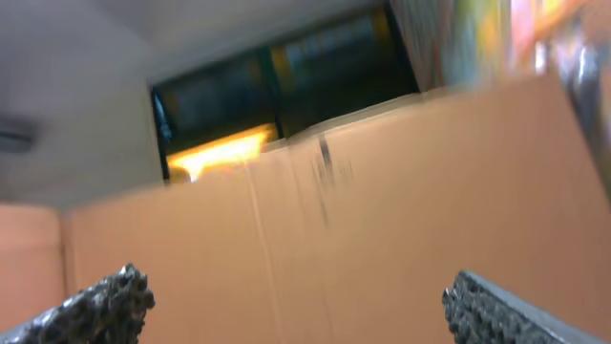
Query: How much farther from the camera is the point at column 231, row 23 than the point at column 275, row 226? Use m. Round it.
Result: 1.9 metres behind.
Query: How much farther from the camera is the point at column 221, row 89 than the point at column 507, row 57? Use m. Round it.
Result: 2.1 metres behind.
Query: How much farther from the camera is the point at column 132, row 41 than the point at column 466, row 137? Use m. Round it.
Result: 2.1 metres behind.
Query: From where this photo was taken, how far away is the point at column 142, row 70? Use m. Round it.
Result: 3.2 metres, roughly.
